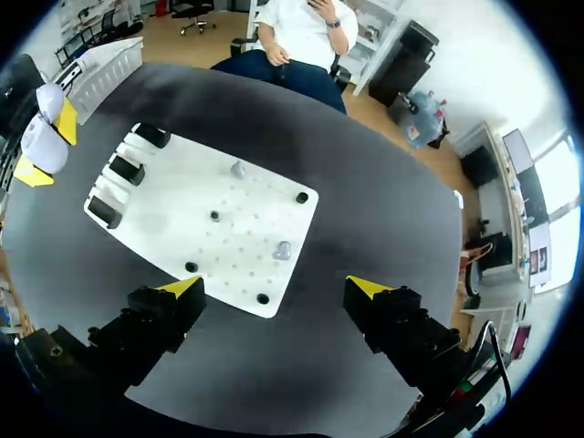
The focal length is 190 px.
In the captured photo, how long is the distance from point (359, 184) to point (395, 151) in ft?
0.446

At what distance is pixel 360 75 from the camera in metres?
1.370

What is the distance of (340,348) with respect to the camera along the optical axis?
190mm

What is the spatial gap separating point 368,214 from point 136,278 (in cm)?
30.9

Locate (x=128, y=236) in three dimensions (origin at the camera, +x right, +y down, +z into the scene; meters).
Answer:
(-0.181, 0.029, 0.175)

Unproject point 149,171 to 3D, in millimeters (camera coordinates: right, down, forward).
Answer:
(-170, -54, 203)

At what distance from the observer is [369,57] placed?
3.888ft

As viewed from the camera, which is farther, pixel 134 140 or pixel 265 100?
pixel 265 100

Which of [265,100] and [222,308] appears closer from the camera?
[222,308]

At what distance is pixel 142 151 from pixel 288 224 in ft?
0.733

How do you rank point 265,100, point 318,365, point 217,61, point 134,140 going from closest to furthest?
point 318,365, point 134,140, point 265,100, point 217,61

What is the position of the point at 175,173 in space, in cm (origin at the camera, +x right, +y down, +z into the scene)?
(-12.9, -4.8, 20.9)

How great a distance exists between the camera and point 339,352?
18.8cm

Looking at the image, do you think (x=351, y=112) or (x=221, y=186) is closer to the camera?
(x=221, y=186)

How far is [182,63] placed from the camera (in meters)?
1.303

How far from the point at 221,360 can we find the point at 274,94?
395mm

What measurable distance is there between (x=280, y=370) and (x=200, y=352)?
0.094 m

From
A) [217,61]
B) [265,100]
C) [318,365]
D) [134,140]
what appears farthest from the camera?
[217,61]

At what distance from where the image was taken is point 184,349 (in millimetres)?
157

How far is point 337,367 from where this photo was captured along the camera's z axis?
0.592 ft

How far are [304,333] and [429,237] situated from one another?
266mm

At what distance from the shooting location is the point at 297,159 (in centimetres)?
25.4

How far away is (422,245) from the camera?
0.848 feet
